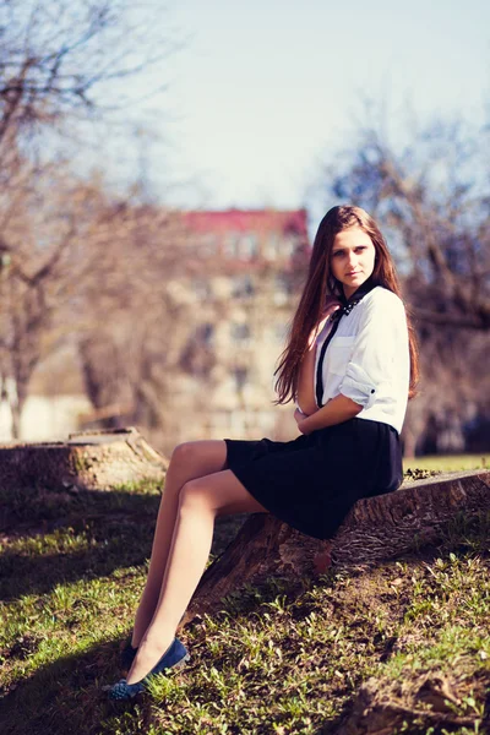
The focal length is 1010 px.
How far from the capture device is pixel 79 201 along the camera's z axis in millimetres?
18719

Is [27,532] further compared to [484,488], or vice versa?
[27,532]

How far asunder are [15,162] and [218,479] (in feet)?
36.2

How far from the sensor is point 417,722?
10.8 feet

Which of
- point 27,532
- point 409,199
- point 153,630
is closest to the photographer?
point 153,630

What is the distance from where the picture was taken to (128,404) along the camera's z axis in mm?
30094

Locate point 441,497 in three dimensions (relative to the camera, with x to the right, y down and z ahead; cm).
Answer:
(88, 58, 451)

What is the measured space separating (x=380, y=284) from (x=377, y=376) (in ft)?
1.78

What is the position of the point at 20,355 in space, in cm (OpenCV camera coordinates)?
(-501, -26, 2261)

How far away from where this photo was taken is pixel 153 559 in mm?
4281

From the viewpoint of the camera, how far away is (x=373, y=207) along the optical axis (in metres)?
21.3

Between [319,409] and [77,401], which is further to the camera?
[77,401]

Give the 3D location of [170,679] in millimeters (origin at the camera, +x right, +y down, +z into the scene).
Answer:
(-297, 1248, 4059)

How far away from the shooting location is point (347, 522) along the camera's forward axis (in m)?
4.47

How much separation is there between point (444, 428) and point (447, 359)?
9404mm

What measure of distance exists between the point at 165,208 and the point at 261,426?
17.6 m

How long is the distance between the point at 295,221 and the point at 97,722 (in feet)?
75.9

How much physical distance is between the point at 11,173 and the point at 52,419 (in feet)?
65.1

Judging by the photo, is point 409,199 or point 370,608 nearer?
point 370,608

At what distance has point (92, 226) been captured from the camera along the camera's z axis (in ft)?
62.2

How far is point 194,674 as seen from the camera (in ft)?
13.5

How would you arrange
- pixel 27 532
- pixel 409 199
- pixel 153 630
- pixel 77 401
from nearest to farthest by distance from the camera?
pixel 153 630
pixel 27 532
pixel 409 199
pixel 77 401

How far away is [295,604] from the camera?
168 inches
